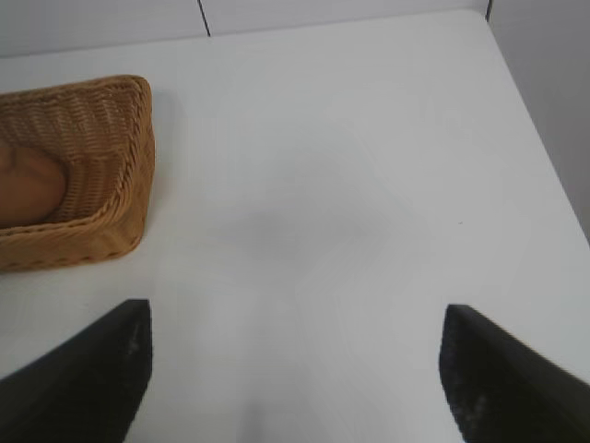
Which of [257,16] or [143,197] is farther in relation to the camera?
[257,16]

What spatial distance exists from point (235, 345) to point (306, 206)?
150 millimetres

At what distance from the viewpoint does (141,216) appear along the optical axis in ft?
1.42

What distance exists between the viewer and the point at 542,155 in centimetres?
47.8

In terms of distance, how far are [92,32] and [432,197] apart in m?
0.52

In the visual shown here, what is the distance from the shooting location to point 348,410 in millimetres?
337

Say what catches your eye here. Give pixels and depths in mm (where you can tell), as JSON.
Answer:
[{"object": "basket", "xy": [121, 176]}, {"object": "orange", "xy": [28, 185], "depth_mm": 448}]

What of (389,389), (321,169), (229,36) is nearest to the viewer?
(389,389)

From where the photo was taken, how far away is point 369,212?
1.467ft

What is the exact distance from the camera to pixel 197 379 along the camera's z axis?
1.174ft

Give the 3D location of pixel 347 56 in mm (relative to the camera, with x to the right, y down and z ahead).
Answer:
(64, -201, 618)

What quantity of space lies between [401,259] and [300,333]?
0.11 meters

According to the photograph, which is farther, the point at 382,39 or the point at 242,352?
the point at 382,39

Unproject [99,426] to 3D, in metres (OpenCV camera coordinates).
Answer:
(-0.039, 0.042, 0.093)

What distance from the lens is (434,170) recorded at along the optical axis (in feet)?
1.56

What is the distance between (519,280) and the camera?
1.282 ft

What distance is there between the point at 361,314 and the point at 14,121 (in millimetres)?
398

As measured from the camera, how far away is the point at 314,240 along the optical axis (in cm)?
43.1
